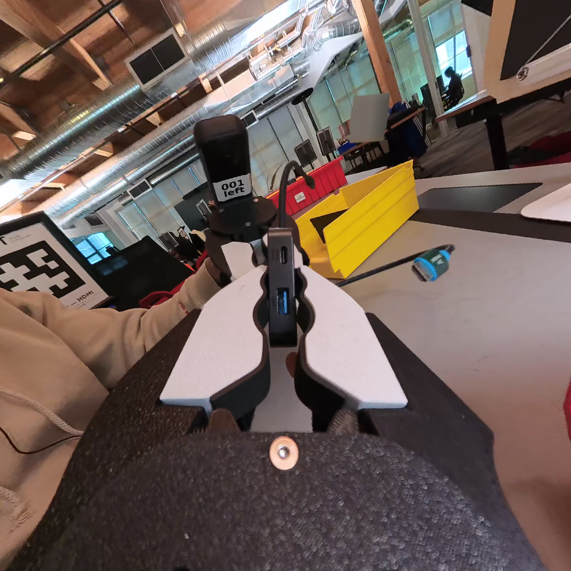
1. the depth at the point at [257, 68]? Measure in cm. Roughly is fine. Don't use digits.
four hundred eighty centimetres
2. Estimate the real-world distance between the point at [82, 177] and the point at [100, 43]. Measure in cm. Roughly is fine. Don't use digits.
two hundred sixty-eight centimetres
3. Let me check the distance from the point at [22, 194] to the point at [369, 322]. Measure in cm. Roughly is fine. Don't use digits.
five hundred fifty-two centimetres
4. ok so the point at [568, 446] and the point at [369, 322], which one is further away from the camera in this shot
the point at [568, 446]
